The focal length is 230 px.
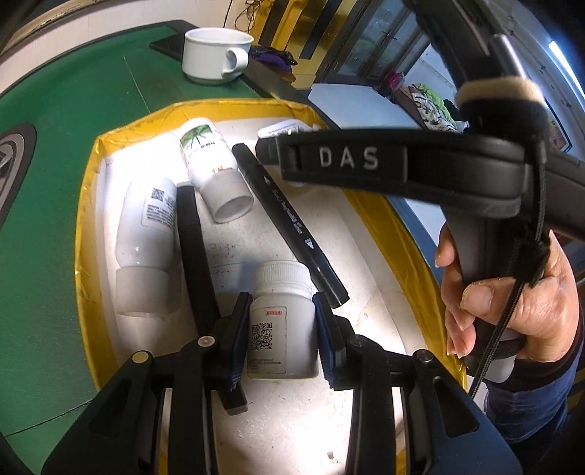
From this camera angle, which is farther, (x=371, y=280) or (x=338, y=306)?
(x=371, y=280)

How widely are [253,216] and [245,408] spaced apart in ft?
0.427

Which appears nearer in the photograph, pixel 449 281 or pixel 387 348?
pixel 449 281

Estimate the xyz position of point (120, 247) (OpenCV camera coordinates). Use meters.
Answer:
(-0.086, 0.003, 0.099)

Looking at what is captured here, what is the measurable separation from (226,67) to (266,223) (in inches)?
8.04

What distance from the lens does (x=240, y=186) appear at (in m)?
0.141

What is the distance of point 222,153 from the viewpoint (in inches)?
5.63

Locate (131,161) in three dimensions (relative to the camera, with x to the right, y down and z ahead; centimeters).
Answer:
(-11.8, -6.2, 14.2)

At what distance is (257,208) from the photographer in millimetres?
168

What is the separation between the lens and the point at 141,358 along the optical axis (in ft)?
0.209

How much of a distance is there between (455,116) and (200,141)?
14.482 feet

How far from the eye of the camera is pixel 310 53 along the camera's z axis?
3.649 feet

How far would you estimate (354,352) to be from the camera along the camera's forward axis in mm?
72

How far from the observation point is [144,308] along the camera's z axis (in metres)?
0.094

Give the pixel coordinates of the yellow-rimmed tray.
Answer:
(85,205)

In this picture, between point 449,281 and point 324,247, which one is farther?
point 324,247

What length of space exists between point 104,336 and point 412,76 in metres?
4.734

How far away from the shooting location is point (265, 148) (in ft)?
0.453
